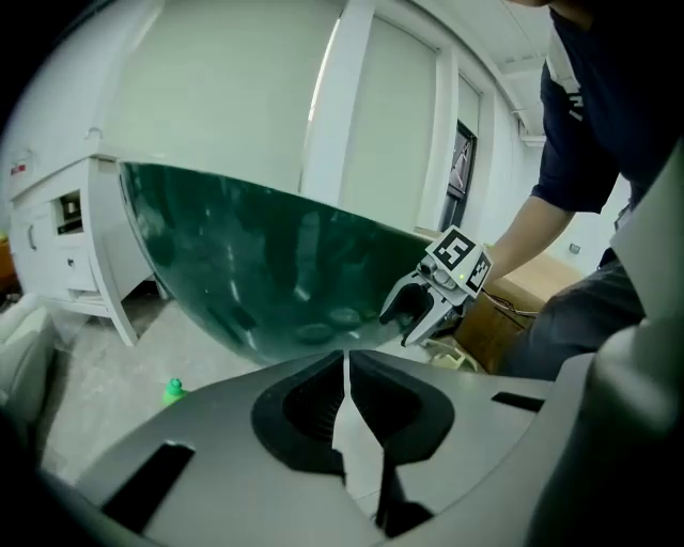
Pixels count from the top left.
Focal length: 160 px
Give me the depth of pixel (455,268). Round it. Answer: The depth is 8 inches.
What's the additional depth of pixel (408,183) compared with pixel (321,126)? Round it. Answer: It's 18 inches farther away.
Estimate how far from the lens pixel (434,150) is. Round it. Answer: Pixel (434,150) sits about 41 inches away.
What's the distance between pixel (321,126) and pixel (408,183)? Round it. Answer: About 32 inches, straight-line.
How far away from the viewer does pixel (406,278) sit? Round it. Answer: Maybe 12 inches.
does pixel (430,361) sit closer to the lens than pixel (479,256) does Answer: No
